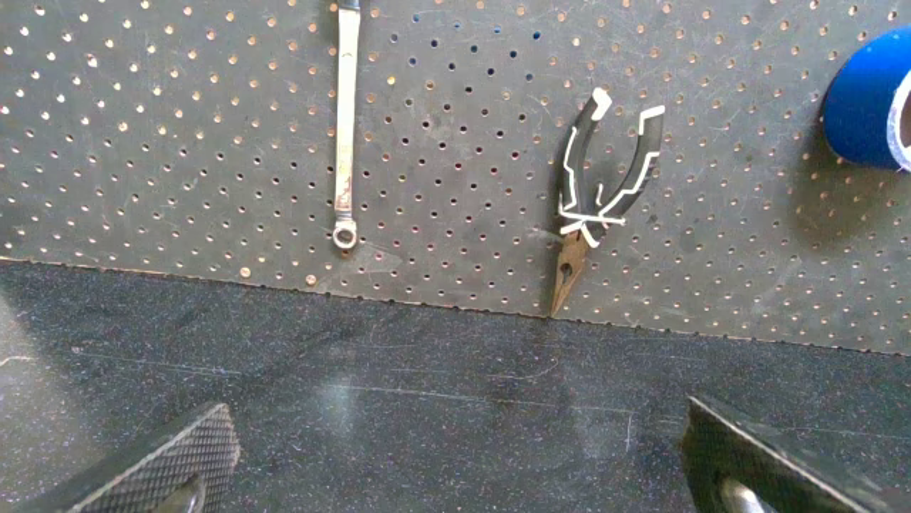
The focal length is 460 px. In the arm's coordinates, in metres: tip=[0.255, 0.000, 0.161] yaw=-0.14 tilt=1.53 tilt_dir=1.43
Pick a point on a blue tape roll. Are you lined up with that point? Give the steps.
Blue tape roll: pixel (871, 103)
Spot straight below the gripper: below the picture
Offset right in the picture ~ 0.238 m
Offset up in the picture ~ 0.240 m
Picture right, in the arm's axes = (cos(yaw), sin(yaw)) = (cos(-0.14), sin(-0.14)) = (0.990, -0.140)
Picture up, in the arm's axes = (-sin(yaw), cos(yaw)) = (0.140, 0.990)
Move = offset right * picture right + offset up * picture up = 0.238 * (0.990, -0.140) + 0.240 * (0.140, 0.990) = (0.269, 0.204) m
Goal = tip + move = (0.255, 0.000) + (0.269, 0.204) = (0.524, 0.204) m
Distance to move = sqrt(0.269**2 + 0.204**2) = 0.338 m
Lined up (within 0.02 m)? 0.338 >= 0.02, so no
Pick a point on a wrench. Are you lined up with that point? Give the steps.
Wrench: pixel (343, 121)
Spot straight below the gripper: below the picture
Offset right in the picture ~ -0.087 m
Offset up in the picture ~ 0.248 m
Picture right, in the arm's axes = (cos(yaw), sin(yaw)) = (cos(-0.14), sin(-0.14)) = (0.990, -0.140)
Picture up, in the arm's axes = (-sin(yaw), cos(yaw)) = (0.140, 0.990)
Move = offset right * picture right + offset up * picture up = -0.087 * (0.990, -0.140) + 0.248 * (0.140, 0.990) = (-0.051, 0.258) m
Goal = tip + move = (0.255, 0.000) + (-0.051, 0.258) = (0.204, 0.258) m
Distance to move = sqrt((-0.051)**2 + 0.258**2) = 0.263 m
Lined up (within 0.02 m)? 0.263 >= 0.02, so no
